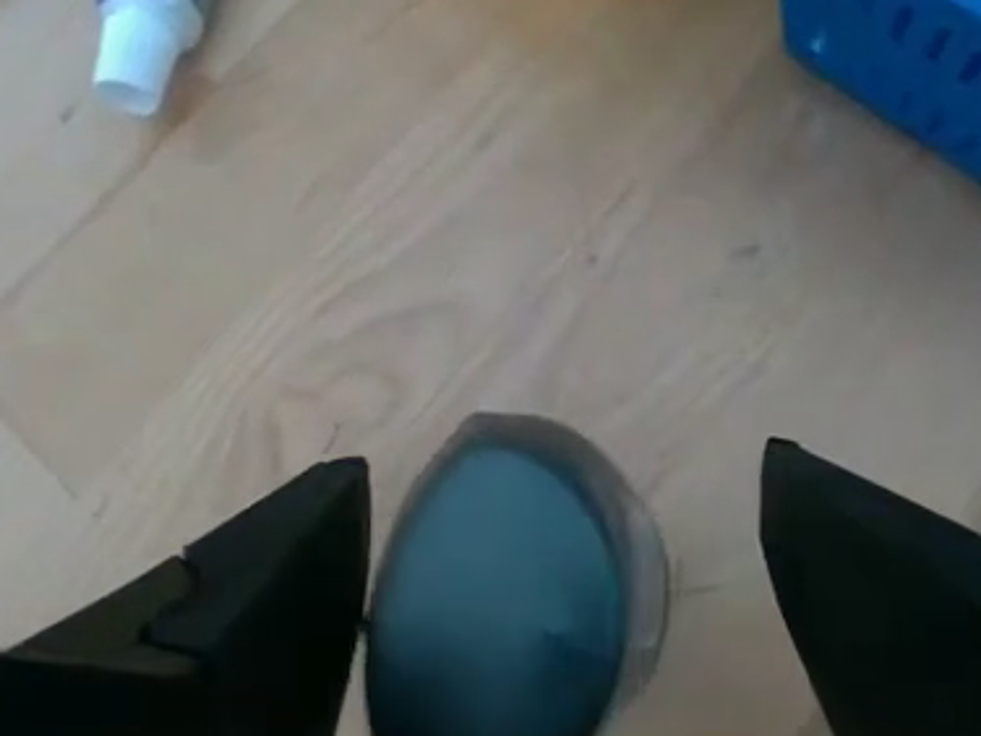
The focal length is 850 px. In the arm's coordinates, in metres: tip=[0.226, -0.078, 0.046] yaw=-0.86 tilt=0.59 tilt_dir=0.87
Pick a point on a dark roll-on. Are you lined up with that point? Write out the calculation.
Dark roll-on: at (502, 606)
Going straight down, the gripper lands at: (559, 474)
Gap right in the picture ≈ -0.005 m
Gap up in the picture ≈ -0.015 m
Picture right, in the arm's axes = (cos(yaw), sin(yaw)) = (cos(-0.86), sin(-0.86)) = (0.652, -0.758)
Picture up, in the arm's axes = (-sin(yaw), cos(yaw)) = (0.758, 0.652)
Move = gap right · picture right + gap up · picture up = -0.005 · (0.652, -0.758) + (-0.015) · (0.758, 0.652) = (-0.015, -0.006) m
Goal = tip + move = (0.226, -0.078) + (-0.015, -0.006) = (0.211, -0.084) m
Length of the move = √((-0.015)² + (-0.006)²) = 0.016 m
Lined up (within 0.02 m)? 0.016 < 0.02, so yes
